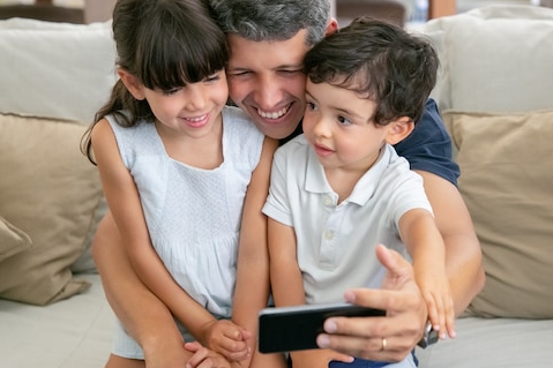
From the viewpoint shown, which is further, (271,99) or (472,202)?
(472,202)

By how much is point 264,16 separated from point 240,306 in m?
0.46

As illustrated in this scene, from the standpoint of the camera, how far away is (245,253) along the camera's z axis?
139 centimetres

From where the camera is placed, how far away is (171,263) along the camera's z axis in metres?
1.42

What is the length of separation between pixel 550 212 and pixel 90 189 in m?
0.98

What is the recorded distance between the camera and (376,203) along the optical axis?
1.33 m

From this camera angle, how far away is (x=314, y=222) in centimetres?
137

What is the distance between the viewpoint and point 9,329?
5.89 ft

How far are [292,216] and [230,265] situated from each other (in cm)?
15

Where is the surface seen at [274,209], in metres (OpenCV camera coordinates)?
(0.00, 0.04, 1.38)

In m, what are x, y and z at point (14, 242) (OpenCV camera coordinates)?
(-0.54, 0.12, 1.79)

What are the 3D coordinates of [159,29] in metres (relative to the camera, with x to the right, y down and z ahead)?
(-0.17, -0.22, 1.23)

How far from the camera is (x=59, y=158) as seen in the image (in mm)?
1900

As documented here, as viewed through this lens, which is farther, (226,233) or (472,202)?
(472,202)

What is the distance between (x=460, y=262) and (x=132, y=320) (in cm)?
53

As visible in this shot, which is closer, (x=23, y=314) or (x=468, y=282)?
(x=468, y=282)

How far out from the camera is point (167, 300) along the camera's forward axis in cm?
143

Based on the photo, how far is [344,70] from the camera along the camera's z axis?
1.25m

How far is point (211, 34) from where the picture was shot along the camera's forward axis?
1.25 meters

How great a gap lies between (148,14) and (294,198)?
37 centimetres

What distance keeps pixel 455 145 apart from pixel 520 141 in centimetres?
14
